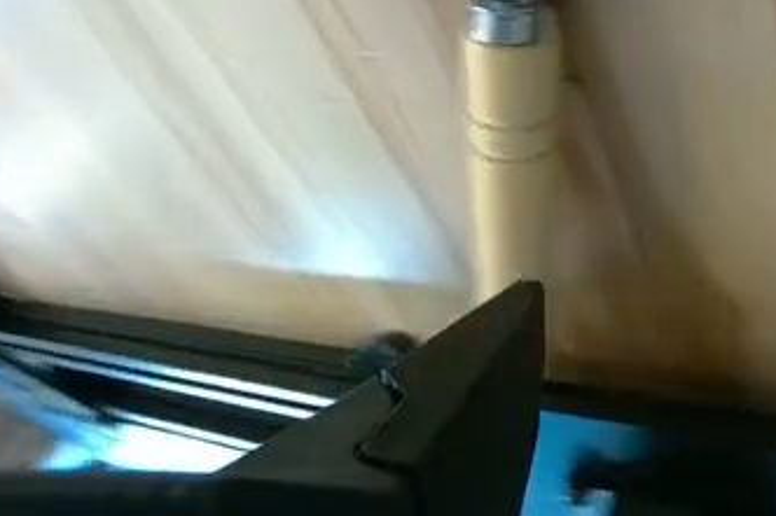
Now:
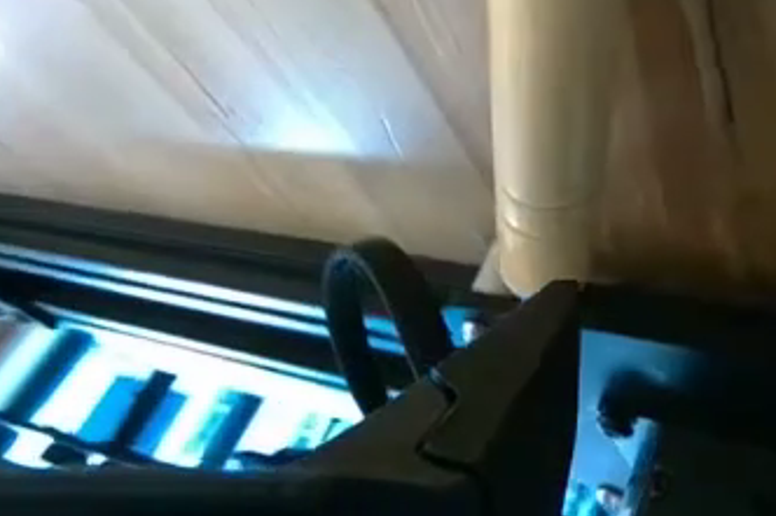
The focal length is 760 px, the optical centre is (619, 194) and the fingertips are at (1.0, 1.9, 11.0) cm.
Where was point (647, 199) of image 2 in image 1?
[595, 308]
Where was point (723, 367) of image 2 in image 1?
[670, 445]
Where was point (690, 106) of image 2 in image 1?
[614, 241]
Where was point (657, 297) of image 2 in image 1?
[610, 393]
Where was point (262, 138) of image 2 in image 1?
[316, 265]
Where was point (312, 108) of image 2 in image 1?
[357, 243]
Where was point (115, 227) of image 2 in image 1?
[186, 337]
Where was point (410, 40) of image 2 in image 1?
[427, 200]
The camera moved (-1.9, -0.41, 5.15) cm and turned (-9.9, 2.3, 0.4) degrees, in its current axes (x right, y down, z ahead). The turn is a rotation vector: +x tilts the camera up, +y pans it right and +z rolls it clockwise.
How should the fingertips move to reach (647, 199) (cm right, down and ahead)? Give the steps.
Match in image 1: (595, 308)
Lens distortion: small
Corrected for the turn = (595, 308) rotated by (9.9, -2.3, -0.4) degrees = (565, 176)
Parallax in x = 565 − 647 = -82 px
Pixels from centre = 565 − 619 = -54 px
Depth = (focal length × move right − pixels from centre × move ahead) / parallax = (760 × (-1.9) − (-54) × 5.15) / (-82) = (-1444 − (-278.1)) / (-82) = -1165.9 / (-82) = 14.2 cm
Right of the camera = (x − centre x) × depth / focal length = (647 − 619) × 14.2 / 760 = 0.5 cm
Down from the camera = (y − centre y) × depth / focal length = (199 − 194) × 14.2 / 760 = 0.1 cm
From the fingertips = (right, down, depth) − fingertips = (0.5, 0.1, 14.2) − (1.0, 1.9, 11.0) = (-0.5, -1.8, 3.2) cm
Between the fingers? no
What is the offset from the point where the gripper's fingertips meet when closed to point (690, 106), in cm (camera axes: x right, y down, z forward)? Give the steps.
Match in image 1: (614, 241)
Lens distortion: small
Corrected for the turn = (614, 241) rotated by (9.9, -2.3, -0.4) degrees = (583, 109)
Parallax in x = 583 − 690 = -107 px
Pixels from centre = 583 − 619 = -36 px
Depth = (focal length × move right − pixels from centre × move ahead) / parallax = (760 × (-1.9) − (-36) × 5.15) / (-107) = (-1444 − (-185.4)) / (-107) = -1258.6 / (-107) = 11.8 cm
Right of the camera = (x − centre x) × depth / focal length = (690 − 619) × 11.8 / 760 = 1.1 cm
Down from the camera = (y − centre y) × depth / focal length = (106 − 194) × 11.8 / 760 = -1.4 cm
From the fingertips = (right, down, depth) − fingertips = (1.1, -1.4, 11.8) − (1.0, 1.9, 11.0) = (0.1, -3.3, 0.8) cm
Between the fingers? no
